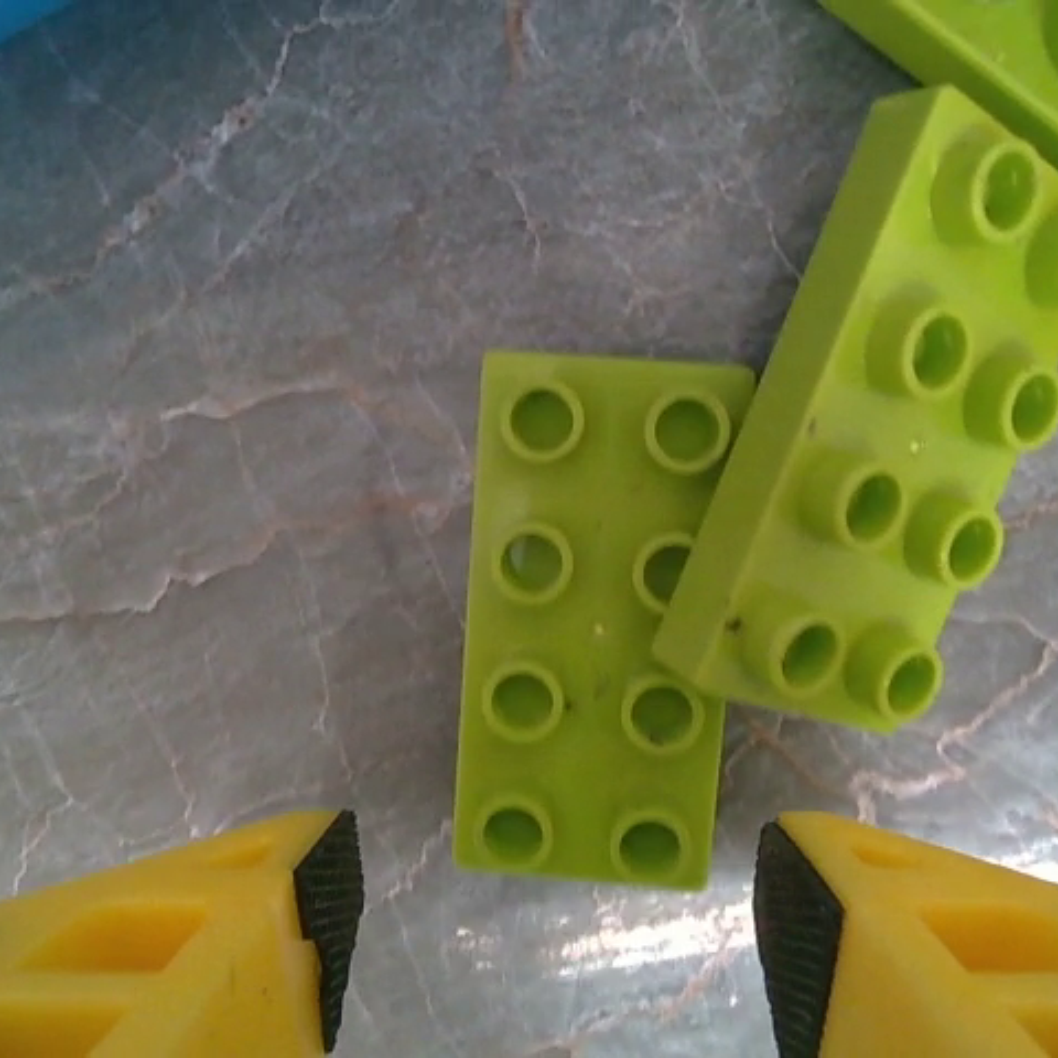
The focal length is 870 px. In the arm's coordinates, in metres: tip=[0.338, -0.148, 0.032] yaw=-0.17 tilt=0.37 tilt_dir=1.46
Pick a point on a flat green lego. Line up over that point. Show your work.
Flat green lego: at (594, 618)
Going straight down, the gripper lands at: (560, 816)
Gap right in the picture ≈ 0.004 m
Gap up in the picture ≈ 0.024 m
Picture right, in the arm's axes = (cos(yaw), sin(yaw)) = (cos(-0.17), sin(-0.17)) = (0.986, -0.169)
Picture up, in the arm's axes = (-sin(yaw), cos(yaw)) = (0.169, 0.986)
Move = gap right × picture right + gap up × picture up = 0.004 × (0.986, -0.169) + 0.024 × (0.169, 0.986) = (0.008, 0.023) m
Target = tip + move = (0.338, -0.148) + (0.008, 0.023) = (0.346, -0.125) m
Length of the move = √(0.008² + 0.023²) = 0.024 m
Lined up before the move (within 0.02 m)? 0.024 ≥ 0.02, so no
